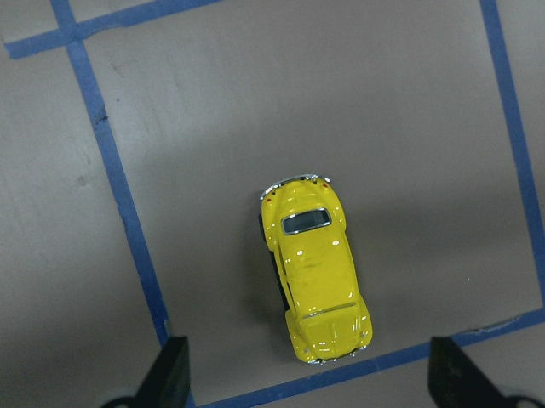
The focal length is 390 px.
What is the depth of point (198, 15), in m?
0.217
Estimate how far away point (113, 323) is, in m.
0.233
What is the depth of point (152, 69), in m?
0.219
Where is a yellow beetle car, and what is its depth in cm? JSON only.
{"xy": [301, 218], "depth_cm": 20.7}
